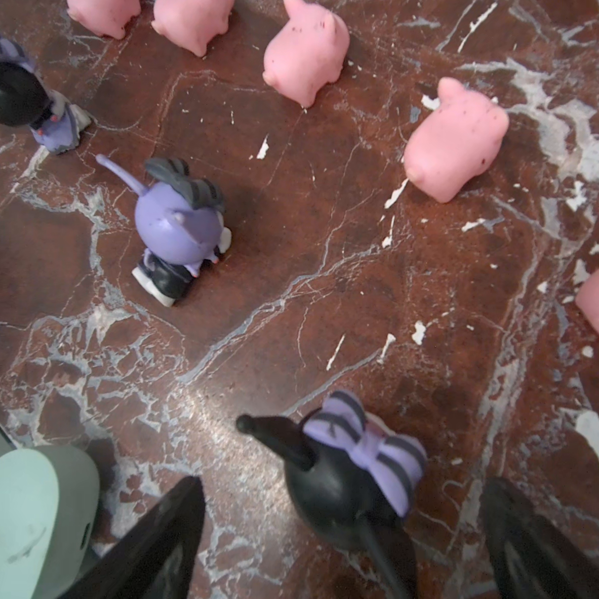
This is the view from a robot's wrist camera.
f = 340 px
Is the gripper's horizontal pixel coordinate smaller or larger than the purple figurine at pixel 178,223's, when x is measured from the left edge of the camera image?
Larger
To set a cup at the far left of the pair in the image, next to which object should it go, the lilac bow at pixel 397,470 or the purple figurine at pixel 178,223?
The purple figurine
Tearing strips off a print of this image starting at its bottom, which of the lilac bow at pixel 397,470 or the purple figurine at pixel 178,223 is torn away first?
The lilac bow
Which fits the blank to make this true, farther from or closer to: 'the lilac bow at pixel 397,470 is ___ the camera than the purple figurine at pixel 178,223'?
Closer to
